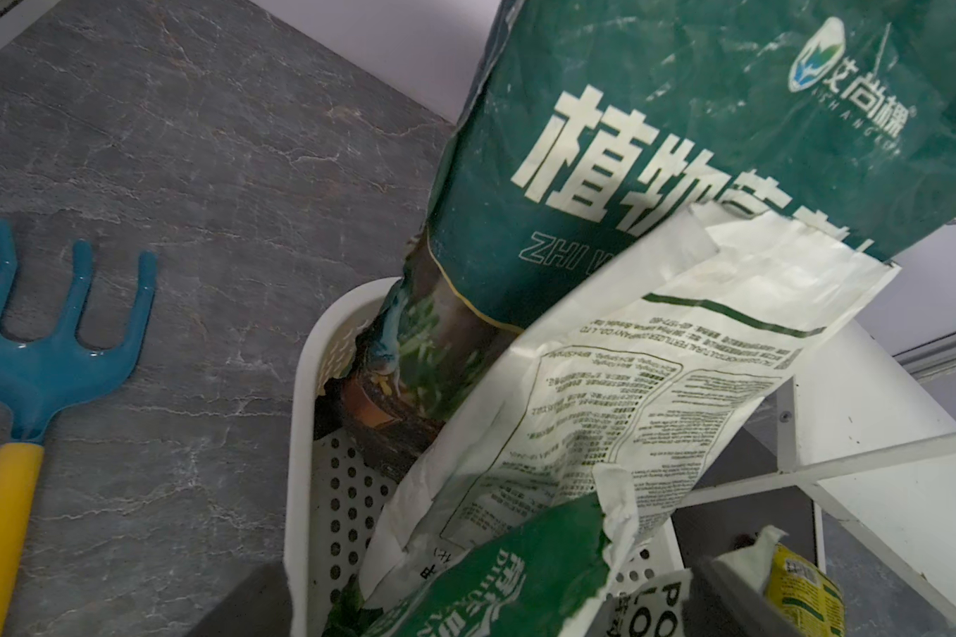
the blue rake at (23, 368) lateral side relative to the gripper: Left.
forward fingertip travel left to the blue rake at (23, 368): 14.7 centimeters.
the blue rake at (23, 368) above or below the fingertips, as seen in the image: Above.
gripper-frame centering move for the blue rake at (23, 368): Left 24.0 centimeters; down 4.6 centimeters.
